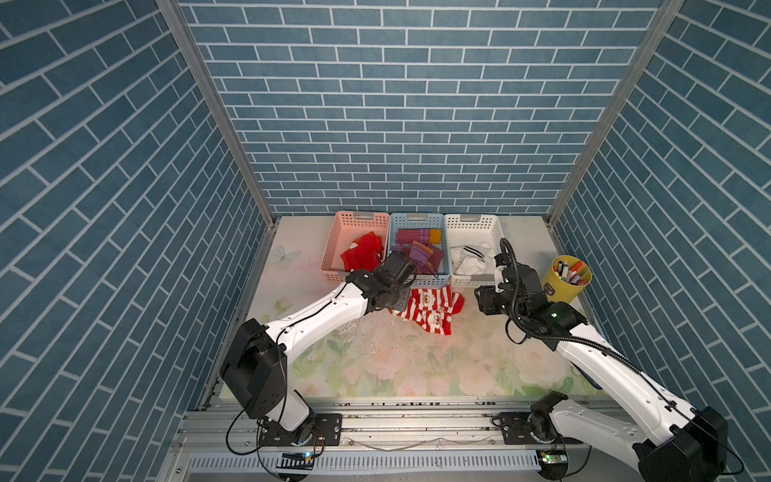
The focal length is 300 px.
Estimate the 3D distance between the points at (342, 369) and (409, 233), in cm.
53.3
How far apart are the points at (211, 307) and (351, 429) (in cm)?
54.1
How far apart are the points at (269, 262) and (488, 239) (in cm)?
84.5
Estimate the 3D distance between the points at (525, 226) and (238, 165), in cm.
112.5
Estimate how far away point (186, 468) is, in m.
0.70
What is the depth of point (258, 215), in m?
1.19
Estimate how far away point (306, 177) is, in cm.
111.1
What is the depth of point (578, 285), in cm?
87.7
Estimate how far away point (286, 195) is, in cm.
117.8
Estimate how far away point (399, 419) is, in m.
0.78
